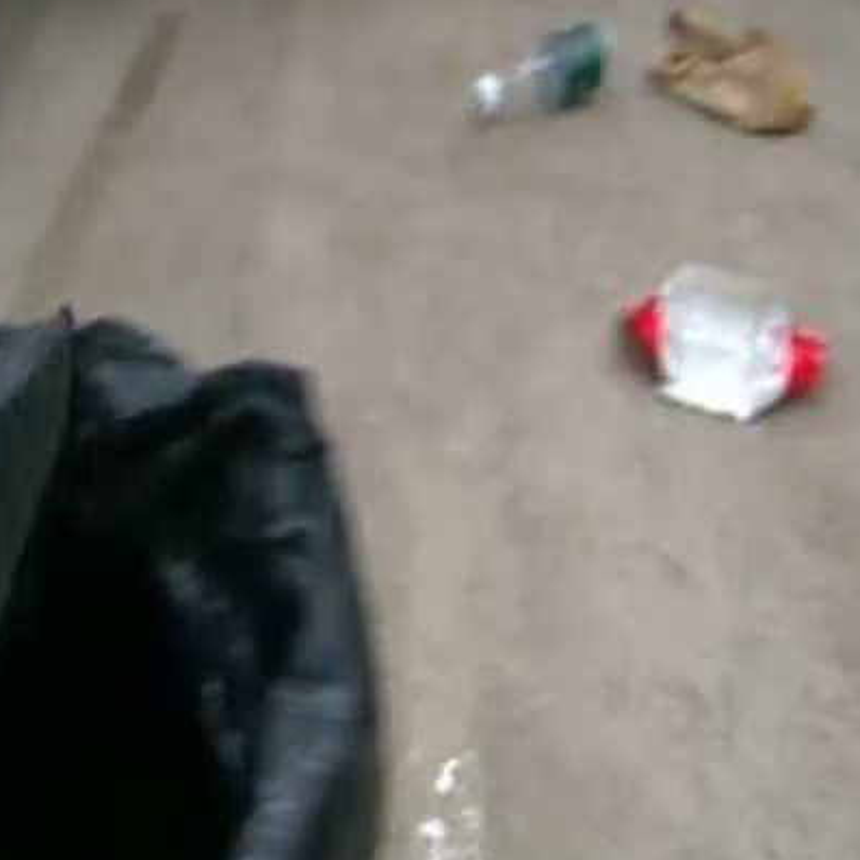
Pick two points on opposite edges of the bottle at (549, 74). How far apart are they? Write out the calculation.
True span: about 15.6 cm
Endpoints: (474, 100), (609, 55)
Span in the image = sqrt((609 - 474)^2 + (100 - 55)^2) = 142 px
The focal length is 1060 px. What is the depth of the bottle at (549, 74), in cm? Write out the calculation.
Distance = focal length * true span / span in the image = 1060 * 15.6 / 142 = 116.5 cm
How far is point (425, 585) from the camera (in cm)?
66.9
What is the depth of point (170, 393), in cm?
32.9
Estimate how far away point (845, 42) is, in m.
1.316
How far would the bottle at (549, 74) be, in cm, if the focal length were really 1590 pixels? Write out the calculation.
Distance = focal length * true span / span in the image = 1590 * 15.6 / 142 = 174.7 cm
